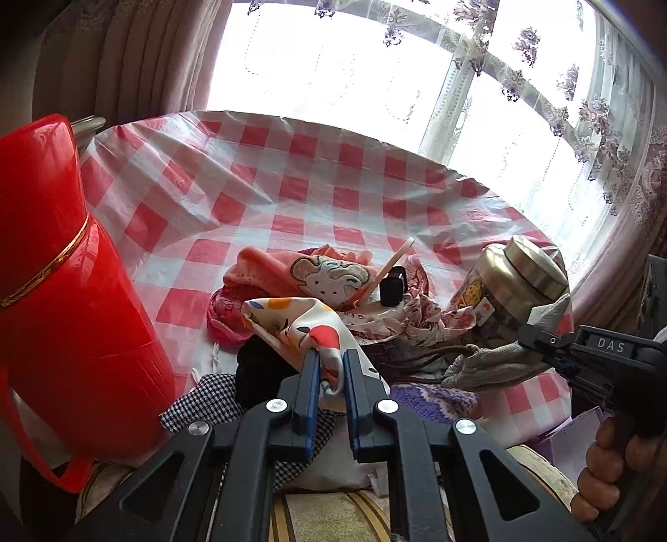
### What is the distance between the camera and pixel [441, 209]? Tell me briefly.
Depth: 56.5 centimetres.

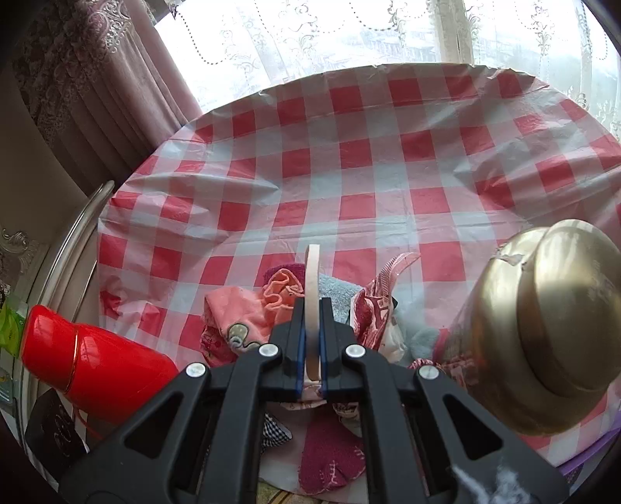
### What is the distance between the camera and pixel [130, 369]? Tell me briefly.
Depth: 18.6 centimetres.

